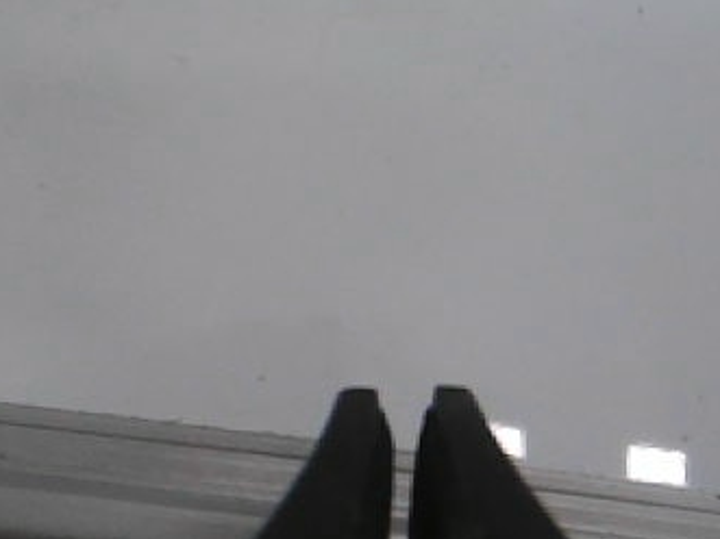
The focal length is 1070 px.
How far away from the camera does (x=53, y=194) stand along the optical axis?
17.2cm

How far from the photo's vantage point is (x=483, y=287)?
0.558 feet

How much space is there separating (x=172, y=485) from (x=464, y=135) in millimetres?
69

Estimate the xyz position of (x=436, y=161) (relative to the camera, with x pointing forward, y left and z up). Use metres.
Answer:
(0.171, -0.012, 0.017)

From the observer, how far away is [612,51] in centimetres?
17.1

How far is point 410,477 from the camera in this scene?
10.8cm

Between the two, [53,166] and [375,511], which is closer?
[375,511]

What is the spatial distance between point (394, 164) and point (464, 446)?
79mm

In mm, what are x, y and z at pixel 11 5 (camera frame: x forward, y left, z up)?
(175, 56, 43)

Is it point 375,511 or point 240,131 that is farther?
point 240,131

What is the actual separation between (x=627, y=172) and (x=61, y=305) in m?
0.091

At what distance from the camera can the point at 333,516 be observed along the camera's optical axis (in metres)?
0.088

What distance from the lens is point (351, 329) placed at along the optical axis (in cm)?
17.1

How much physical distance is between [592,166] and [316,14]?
0.168 ft

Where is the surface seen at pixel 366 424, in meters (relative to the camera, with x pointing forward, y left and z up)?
(0.104, -0.001, -0.015)

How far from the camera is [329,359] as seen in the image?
171mm

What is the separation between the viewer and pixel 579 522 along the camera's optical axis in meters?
0.161

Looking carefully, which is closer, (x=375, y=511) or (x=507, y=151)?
(x=375, y=511)

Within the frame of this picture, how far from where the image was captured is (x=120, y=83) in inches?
6.80

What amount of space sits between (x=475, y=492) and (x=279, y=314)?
0.272 ft

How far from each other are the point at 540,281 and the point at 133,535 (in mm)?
70
